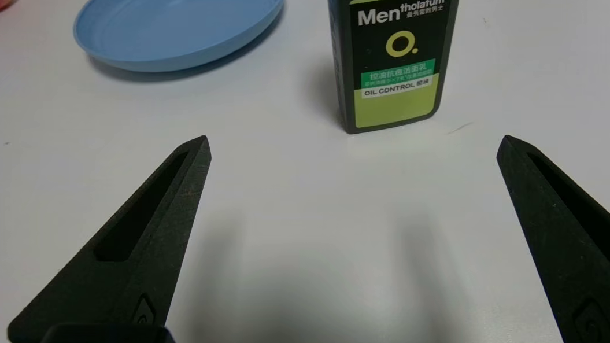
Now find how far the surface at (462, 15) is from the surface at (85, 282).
34.6 cm
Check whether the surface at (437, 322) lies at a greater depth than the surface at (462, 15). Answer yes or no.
no
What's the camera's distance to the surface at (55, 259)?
22.6 cm
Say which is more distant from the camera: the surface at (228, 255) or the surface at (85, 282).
the surface at (228, 255)
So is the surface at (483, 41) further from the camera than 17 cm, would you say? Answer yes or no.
yes
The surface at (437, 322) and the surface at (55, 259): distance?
21.5 cm
